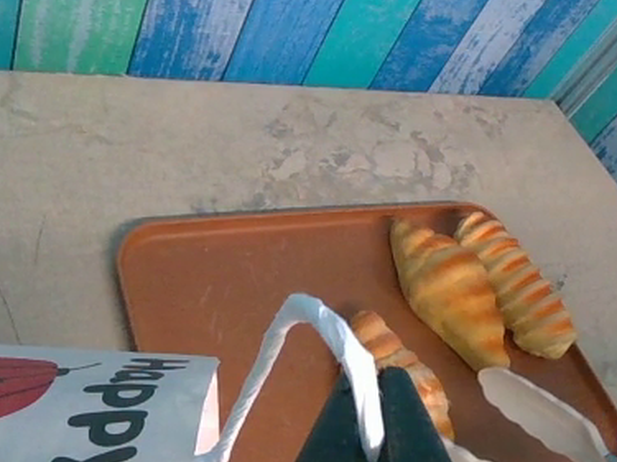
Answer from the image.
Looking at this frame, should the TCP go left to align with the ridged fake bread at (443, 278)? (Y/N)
N
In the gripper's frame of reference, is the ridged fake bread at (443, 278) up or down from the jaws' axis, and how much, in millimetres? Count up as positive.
-229
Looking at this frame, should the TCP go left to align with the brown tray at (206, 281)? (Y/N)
Y
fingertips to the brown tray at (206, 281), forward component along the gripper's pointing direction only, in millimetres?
302
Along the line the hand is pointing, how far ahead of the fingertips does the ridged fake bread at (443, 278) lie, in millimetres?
350
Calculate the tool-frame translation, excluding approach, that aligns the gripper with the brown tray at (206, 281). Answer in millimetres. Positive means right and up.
(-117, -198)
